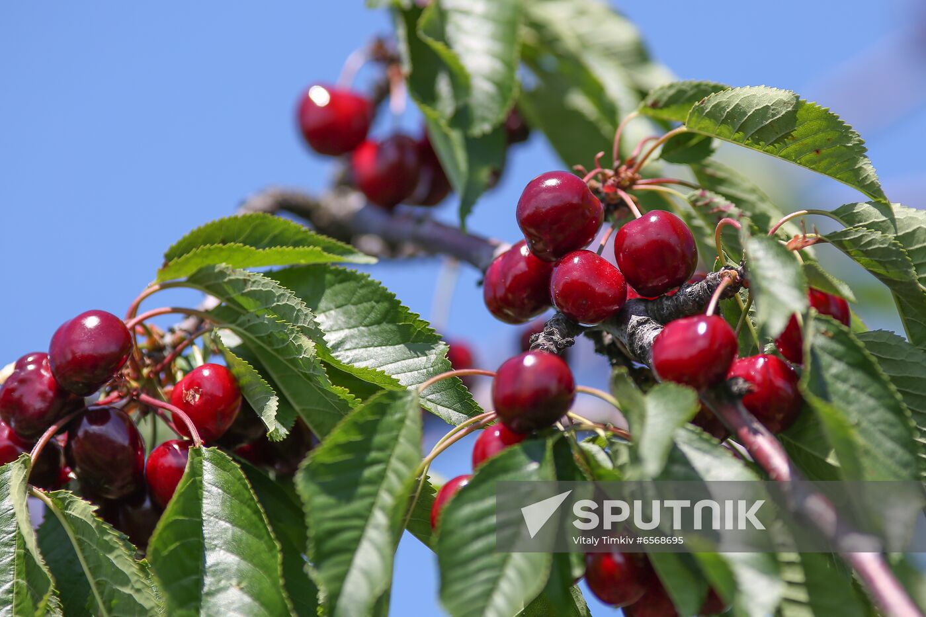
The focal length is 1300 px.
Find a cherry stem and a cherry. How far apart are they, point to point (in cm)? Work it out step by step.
Cherry stem: at (175, 411), depth ≈ 31.8 cm
Cherry: at (558, 214), depth ≈ 30.6 cm
Offset in the image plane ≈ 10.5 cm
Depth offset = 31.8 - 30.6 = 1.2 cm
Distance = sqrt(offset in the image plane^2 + depth offset^2) = sqrt(10.5^2 + 1.2^2) = 10.6 cm
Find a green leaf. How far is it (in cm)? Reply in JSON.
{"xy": [252, 246], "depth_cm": 33.8}
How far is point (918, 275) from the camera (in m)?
0.305
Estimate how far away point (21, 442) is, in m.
0.325
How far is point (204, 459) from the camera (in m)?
0.301
